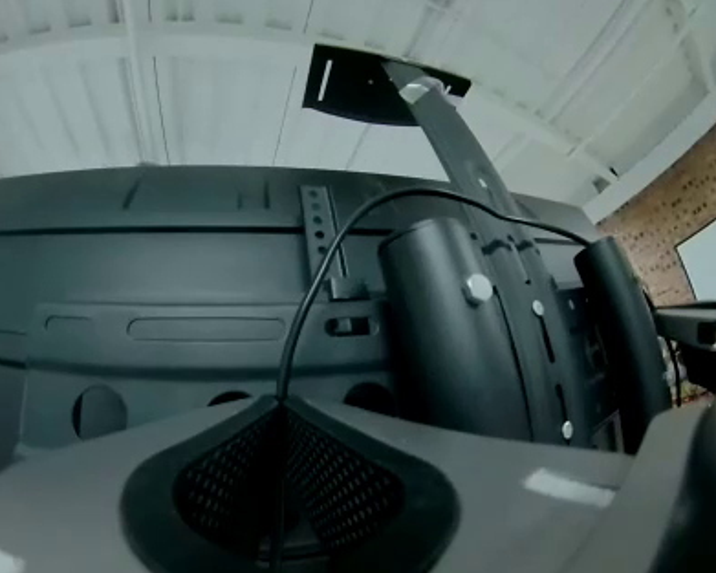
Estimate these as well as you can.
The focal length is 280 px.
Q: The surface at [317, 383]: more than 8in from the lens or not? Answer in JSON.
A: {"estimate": false}
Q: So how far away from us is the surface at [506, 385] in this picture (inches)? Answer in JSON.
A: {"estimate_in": 4.7}
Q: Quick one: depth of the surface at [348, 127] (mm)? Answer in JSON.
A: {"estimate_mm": 1639}
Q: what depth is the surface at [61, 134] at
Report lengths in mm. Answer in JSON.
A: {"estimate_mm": 901}
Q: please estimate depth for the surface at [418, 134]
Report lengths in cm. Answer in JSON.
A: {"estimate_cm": 182.5}
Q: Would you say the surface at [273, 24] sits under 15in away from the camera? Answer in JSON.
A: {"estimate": false}
